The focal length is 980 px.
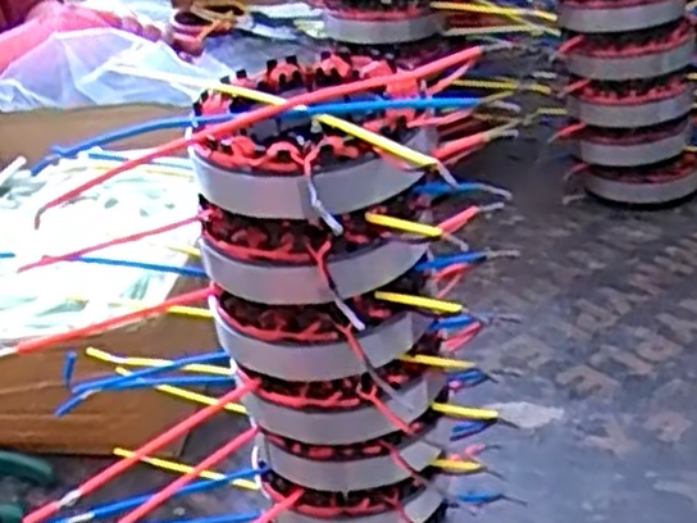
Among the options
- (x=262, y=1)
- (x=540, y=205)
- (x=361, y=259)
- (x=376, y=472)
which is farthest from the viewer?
(x=262, y=1)

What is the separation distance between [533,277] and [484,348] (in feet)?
0.288

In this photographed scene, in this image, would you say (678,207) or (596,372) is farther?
(678,207)

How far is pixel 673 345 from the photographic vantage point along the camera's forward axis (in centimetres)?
58.2

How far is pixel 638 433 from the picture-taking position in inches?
20.50

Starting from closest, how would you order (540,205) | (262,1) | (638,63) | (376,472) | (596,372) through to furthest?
(376,472) < (596,372) < (638,63) < (540,205) < (262,1)

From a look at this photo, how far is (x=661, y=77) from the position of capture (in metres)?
0.684

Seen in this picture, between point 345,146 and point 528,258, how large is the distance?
1.289ft

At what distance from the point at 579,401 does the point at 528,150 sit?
0.352 metres

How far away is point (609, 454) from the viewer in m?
0.508

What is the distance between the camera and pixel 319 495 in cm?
41.3

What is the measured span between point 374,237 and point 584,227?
1.349 ft

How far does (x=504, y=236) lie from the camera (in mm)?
716

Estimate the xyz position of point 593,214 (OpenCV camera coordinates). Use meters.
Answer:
(0.181, -0.035, 0.730)

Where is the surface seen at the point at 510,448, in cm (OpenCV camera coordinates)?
(8.5, 9.8, 51.7)

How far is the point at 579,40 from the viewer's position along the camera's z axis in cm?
68.1

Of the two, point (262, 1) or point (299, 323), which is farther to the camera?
point (262, 1)

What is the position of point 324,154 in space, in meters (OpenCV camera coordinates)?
(-0.008, -0.035, 0.317)

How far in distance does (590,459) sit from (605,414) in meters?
0.039

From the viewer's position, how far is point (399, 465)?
394 mm

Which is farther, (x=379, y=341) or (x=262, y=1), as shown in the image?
(x=262, y=1)

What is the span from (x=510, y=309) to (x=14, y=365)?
307 mm

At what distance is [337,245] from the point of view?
0.335m
